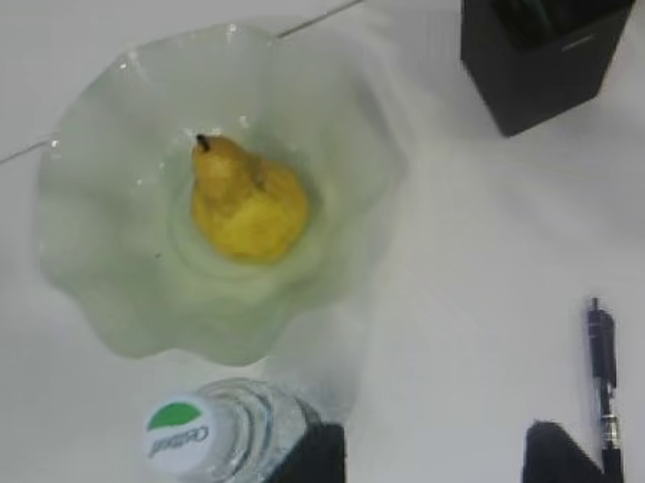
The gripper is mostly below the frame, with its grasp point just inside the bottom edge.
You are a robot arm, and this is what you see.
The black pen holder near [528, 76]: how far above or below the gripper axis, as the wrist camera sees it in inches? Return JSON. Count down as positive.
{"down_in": -1.6}
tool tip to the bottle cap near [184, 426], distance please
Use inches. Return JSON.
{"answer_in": 7.1}
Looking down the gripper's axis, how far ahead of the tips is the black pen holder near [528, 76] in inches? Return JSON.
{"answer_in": 13.0}
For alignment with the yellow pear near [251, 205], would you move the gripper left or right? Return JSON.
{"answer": "left"}
